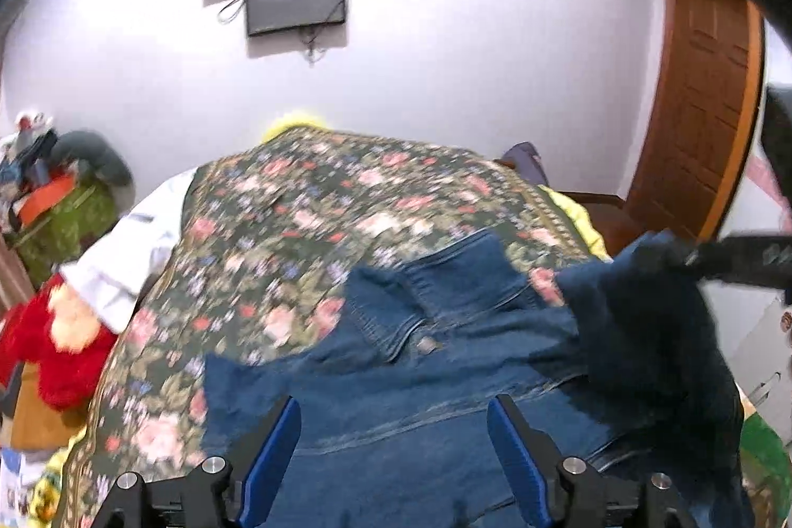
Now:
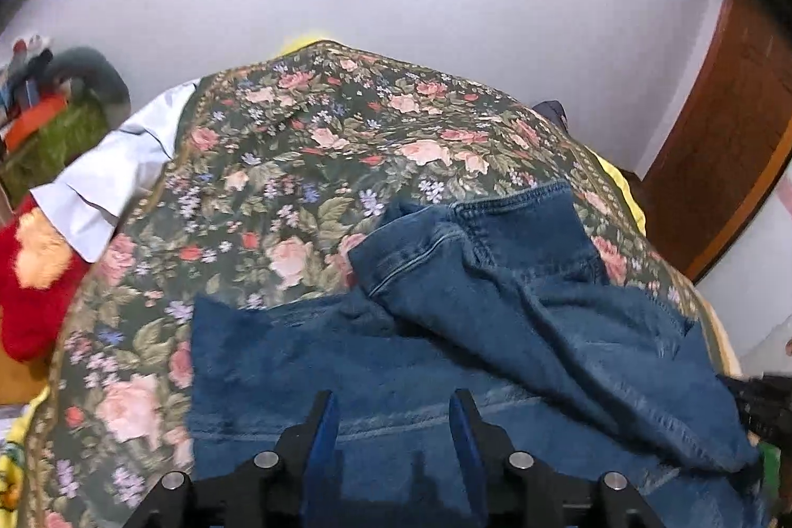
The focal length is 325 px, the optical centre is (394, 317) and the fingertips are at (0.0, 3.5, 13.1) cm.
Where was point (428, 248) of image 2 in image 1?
[379, 303]
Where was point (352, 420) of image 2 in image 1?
[326, 439]
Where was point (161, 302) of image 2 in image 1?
[181, 362]
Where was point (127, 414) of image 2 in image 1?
[156, 442]
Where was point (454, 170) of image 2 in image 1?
[402, 235]
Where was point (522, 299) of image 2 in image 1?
[461, 333]
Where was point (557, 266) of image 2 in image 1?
[491, 301]
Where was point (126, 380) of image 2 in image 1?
[154, 418]
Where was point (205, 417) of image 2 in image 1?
[214, 439]
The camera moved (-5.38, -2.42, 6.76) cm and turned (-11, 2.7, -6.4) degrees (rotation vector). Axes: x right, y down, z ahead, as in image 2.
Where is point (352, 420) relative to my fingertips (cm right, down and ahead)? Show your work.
Match in image 1: (326, 439)
Lens distortion: too large to triangulate
Depth ≈ 21.8 cm
Right of the camera ≈ -2.9 cm
Down from the camera ≈ 7.3 cm
From the fingertips = (right, down, depth) - fingertips = (-2.9, 7.3, 21.8) - (0.0, 3.5, 13.1) = (-2.9, 3.8, 8.7) cm
Between the fingers? no
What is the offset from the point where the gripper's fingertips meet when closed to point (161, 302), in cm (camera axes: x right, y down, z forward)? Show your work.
Match in image 1: (181, 362)
Lens distortion: too large to triangulate
Depth ≈ 24.4 cm
Right of the camera ≈ -21.5 cm
Down from the camera ≈ -1.3 cm
From the fingertips = (right, down, depth) - fingertips = (-21.5, -1.3, 24.4) - (0.0, 3.5, 13.1) = (-21.5, -4.8, 11.3) cm
Between the fingers? no
